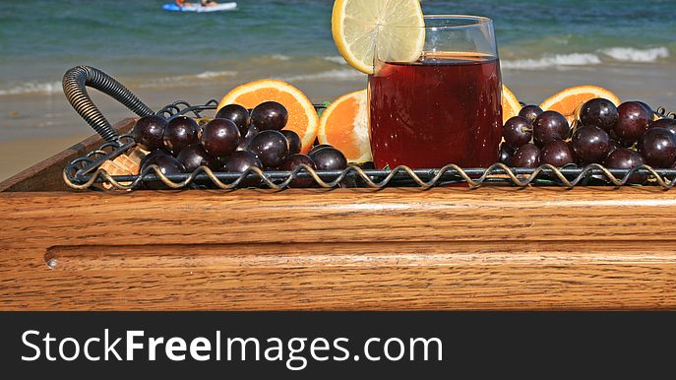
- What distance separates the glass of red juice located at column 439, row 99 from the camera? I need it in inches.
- 27.2 in
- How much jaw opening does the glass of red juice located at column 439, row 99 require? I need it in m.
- 0.086 m
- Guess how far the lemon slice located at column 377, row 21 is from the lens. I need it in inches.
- 29.6 in
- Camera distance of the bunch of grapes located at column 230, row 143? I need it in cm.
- 67.7 cm
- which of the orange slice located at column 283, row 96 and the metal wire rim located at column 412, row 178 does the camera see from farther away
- The orange slice
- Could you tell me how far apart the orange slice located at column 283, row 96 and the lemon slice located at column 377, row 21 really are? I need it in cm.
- 10.6 cm
